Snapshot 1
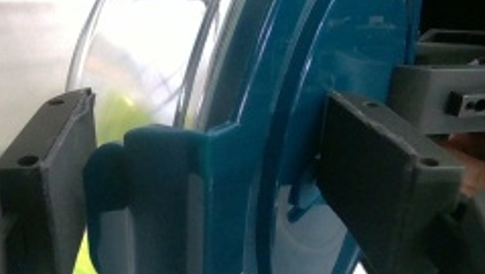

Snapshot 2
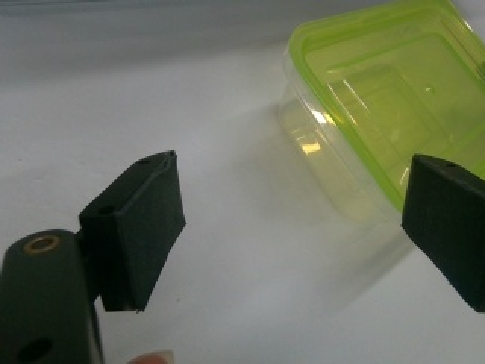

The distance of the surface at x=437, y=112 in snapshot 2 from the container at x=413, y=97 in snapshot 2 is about 1.7 centimeters.
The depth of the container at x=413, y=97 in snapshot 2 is 17.6 centimeters.
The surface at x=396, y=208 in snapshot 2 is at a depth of 11.5 centimeters.
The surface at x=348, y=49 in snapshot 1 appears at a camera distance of 12.9 centimeters.
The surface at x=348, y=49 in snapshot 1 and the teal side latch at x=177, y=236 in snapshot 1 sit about 7.4 centimeters from each other.
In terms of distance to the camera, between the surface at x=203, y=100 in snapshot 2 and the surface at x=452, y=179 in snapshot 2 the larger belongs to the surface at x=203, y=100 in snapshot 2.
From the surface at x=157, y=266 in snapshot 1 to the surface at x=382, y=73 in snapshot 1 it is 11.6 centimeters.
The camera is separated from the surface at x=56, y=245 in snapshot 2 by 7.1 centimeters.
